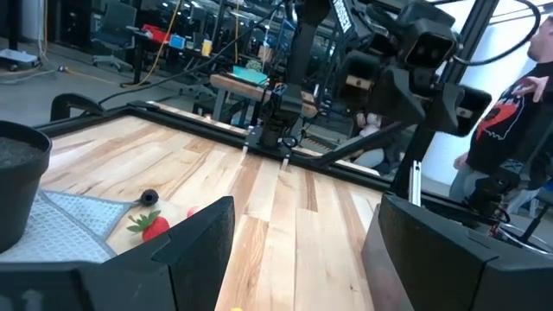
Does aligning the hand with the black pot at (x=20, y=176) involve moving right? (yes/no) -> no
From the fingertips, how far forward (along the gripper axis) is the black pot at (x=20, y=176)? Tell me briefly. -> Looks like 4.7 inches.
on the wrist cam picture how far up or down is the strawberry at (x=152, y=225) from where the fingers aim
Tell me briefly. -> Should be 5.2 inches down.
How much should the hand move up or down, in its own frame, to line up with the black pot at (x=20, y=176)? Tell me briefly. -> It's 1.6 inches down.
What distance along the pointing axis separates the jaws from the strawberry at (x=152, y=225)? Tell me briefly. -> 7.3 inches or so.
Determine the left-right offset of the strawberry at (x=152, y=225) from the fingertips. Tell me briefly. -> Just about 6.3 inches to the left.
